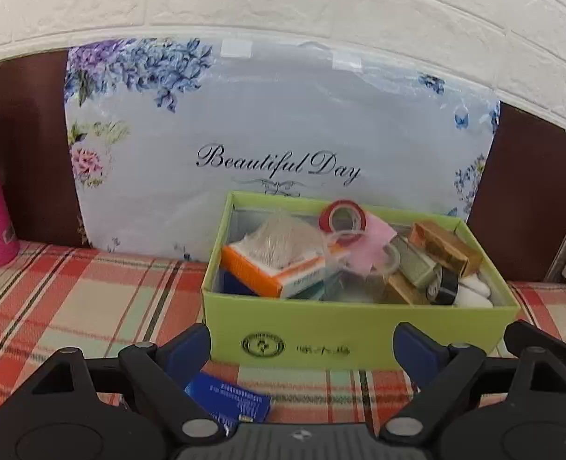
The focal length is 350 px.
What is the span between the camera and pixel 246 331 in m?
0.263

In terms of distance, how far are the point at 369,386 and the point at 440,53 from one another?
1.148 feet

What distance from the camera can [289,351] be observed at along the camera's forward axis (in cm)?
27.7

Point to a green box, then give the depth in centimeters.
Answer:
[352,324], 25.7 centimeters

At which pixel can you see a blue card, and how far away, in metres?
(231, 400), 0.241 metres

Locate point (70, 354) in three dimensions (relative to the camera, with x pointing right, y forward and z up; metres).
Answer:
(-0.062, 0.082, -0.035)

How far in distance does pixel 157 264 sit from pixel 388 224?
10.93 inches

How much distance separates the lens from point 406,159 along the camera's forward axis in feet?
1.165

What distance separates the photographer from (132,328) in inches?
12.09

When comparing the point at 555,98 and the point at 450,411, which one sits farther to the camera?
the point at 555,98

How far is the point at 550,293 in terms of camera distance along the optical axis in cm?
40.9

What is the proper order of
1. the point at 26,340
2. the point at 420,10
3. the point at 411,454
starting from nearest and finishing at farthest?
the point at 411,454
the point at 26,340
the point at 420,10

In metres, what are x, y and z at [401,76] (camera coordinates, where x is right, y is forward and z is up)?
(0.118, 0.312, 0.157)

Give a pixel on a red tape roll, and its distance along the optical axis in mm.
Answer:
[343,217], 365 mm

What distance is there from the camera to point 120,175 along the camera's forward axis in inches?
14.09

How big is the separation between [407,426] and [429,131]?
34.2 centimetres

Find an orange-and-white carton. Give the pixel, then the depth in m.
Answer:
(276, 274), 0.276 m

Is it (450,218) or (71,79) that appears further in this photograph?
(450,218)

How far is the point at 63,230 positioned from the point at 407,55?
0.471 metres

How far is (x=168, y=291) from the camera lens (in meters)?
0.359

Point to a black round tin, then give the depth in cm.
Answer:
[443,286], 28.4 cm

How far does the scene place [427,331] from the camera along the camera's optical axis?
26.3 cm
